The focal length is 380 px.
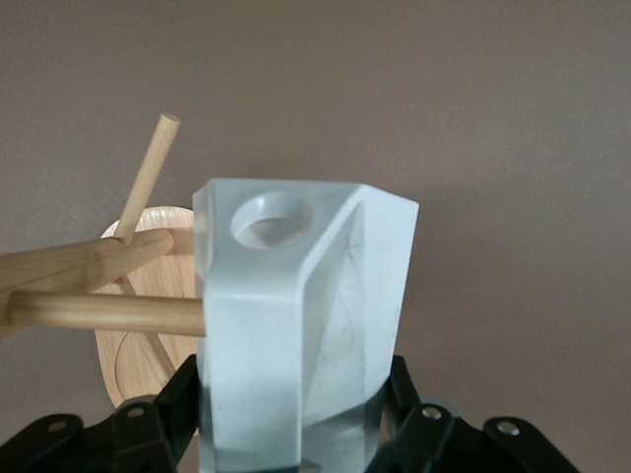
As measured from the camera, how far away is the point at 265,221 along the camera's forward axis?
108 mm

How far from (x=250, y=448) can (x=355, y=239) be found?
6.5 centimetres

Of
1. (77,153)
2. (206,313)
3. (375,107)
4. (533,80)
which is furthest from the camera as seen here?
(533,80)

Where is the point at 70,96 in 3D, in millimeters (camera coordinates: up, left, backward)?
(127, 217, -331)

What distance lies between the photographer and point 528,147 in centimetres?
42.2

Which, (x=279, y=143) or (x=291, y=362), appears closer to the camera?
(x=291, y=362)

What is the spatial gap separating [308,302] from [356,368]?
1.51 inches

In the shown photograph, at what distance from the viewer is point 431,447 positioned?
9.3cm

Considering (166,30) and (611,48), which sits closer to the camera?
(166,30)

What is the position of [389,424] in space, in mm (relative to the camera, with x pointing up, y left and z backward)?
(-63, -24, -130)

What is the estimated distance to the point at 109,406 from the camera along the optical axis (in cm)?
35.5

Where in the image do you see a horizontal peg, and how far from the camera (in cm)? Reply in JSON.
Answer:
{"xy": [100, 310], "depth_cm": 10.2}

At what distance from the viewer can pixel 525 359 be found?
44.1 centimetres

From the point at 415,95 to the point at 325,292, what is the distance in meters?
0.342

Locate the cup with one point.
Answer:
(305, 315)

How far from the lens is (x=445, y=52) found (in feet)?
1.296

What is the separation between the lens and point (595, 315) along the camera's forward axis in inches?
17.94

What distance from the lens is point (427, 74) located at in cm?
39.3

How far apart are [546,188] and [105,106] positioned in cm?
46.2
